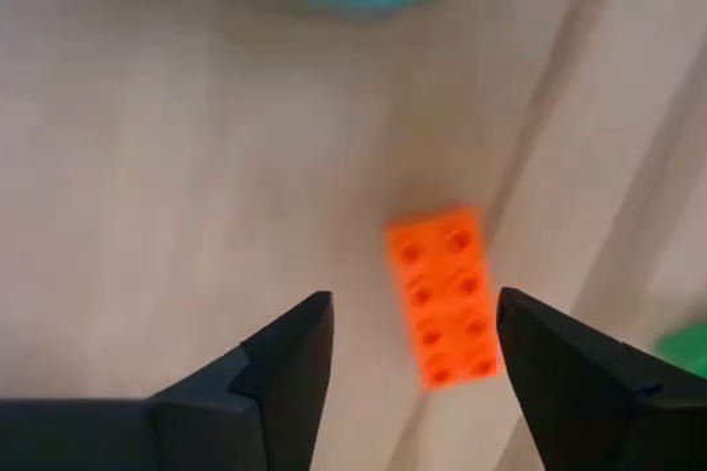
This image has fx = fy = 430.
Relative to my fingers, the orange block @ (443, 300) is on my right.
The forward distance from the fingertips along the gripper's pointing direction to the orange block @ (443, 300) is 3.0 cm.
